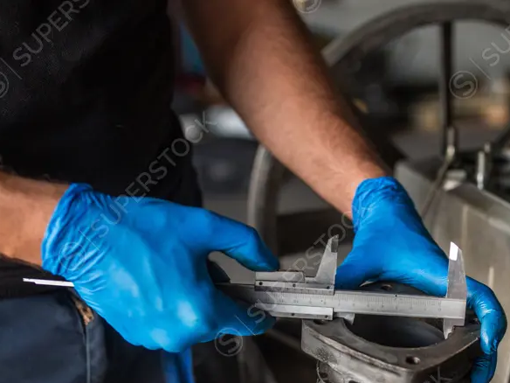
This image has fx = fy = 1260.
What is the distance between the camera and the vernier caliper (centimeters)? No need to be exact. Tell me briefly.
The vernier caliper sits 77 cm from the camera.

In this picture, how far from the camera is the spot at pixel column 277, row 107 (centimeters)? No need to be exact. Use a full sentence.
The distance between the lens and the spot at pixel column 277, row 107 is 101 cm.

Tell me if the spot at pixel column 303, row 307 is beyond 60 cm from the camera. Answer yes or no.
yes

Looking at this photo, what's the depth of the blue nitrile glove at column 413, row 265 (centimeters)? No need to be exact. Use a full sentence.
The camera sees the blue nitrile glove at column 413, row 265 at a depth of 86 cm.

